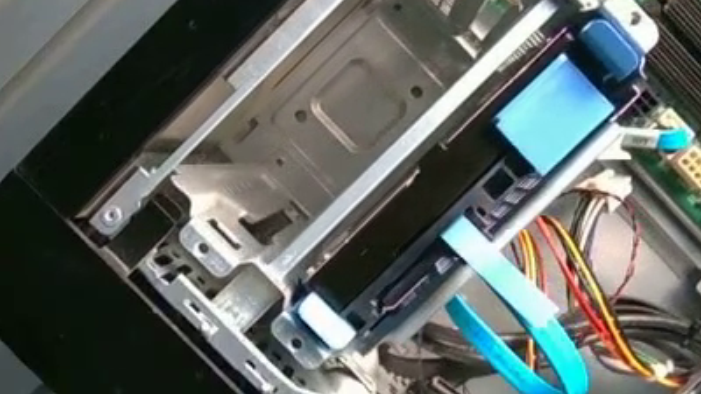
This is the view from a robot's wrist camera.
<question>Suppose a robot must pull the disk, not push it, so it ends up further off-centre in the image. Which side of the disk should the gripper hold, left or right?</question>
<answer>right</answer>
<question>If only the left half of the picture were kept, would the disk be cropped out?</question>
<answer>yes</answer>
